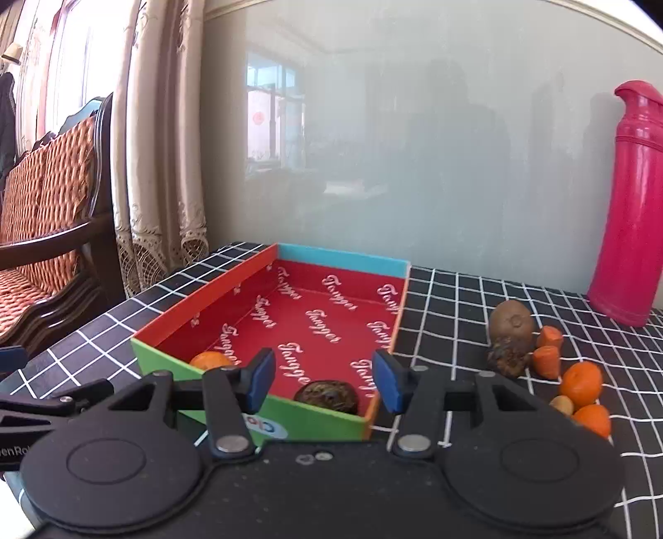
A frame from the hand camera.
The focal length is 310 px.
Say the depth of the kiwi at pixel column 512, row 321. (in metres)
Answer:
0.25 m
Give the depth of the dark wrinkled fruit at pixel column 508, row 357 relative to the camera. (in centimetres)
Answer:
23 cm
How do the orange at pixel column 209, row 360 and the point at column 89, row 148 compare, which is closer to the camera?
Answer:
the orange at pixel column 209, row 360
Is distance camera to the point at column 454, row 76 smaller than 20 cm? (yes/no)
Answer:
no
